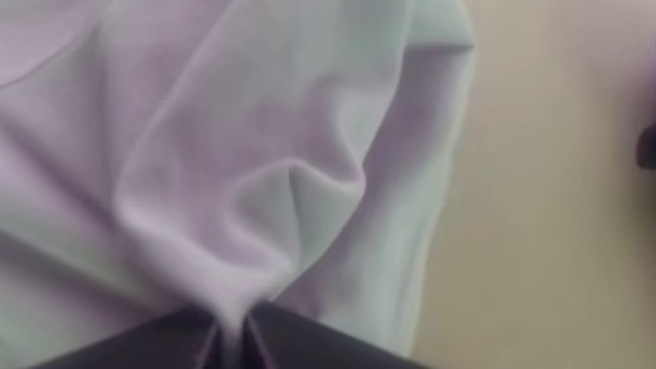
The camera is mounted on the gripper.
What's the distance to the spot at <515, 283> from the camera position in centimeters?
18.6
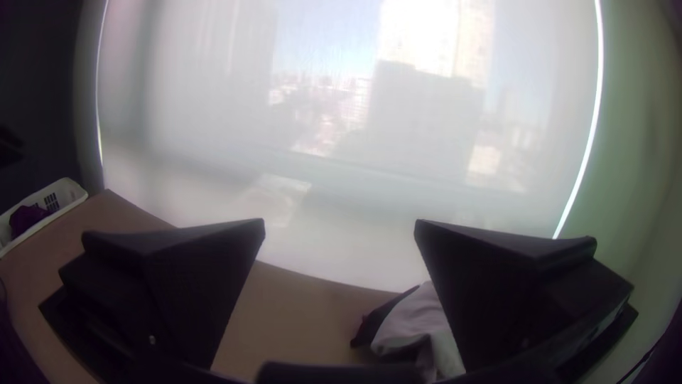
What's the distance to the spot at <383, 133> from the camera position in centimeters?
50.5
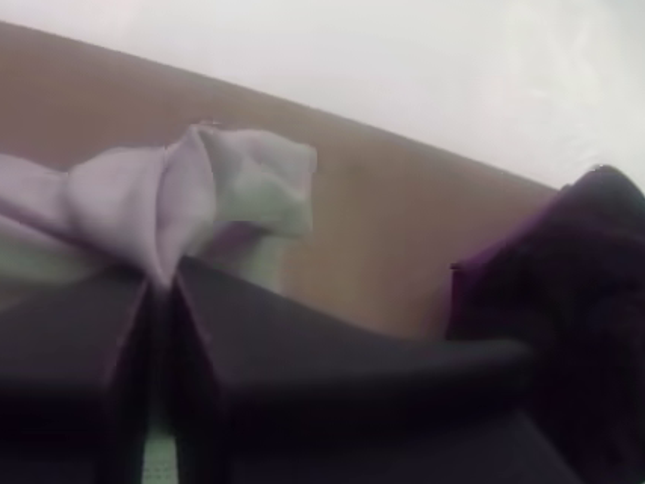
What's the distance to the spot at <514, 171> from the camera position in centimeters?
37.6
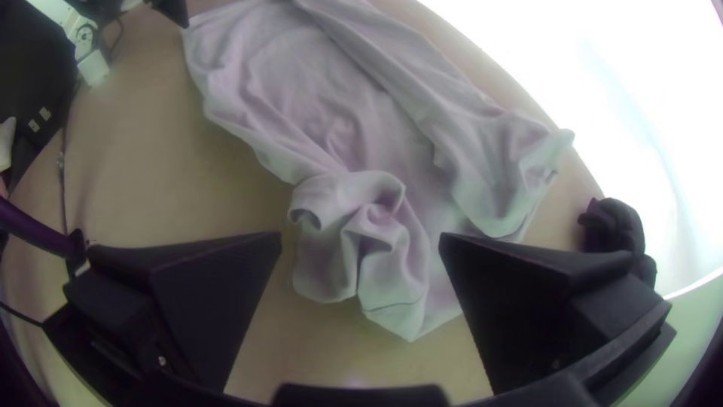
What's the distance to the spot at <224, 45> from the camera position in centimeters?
32.3
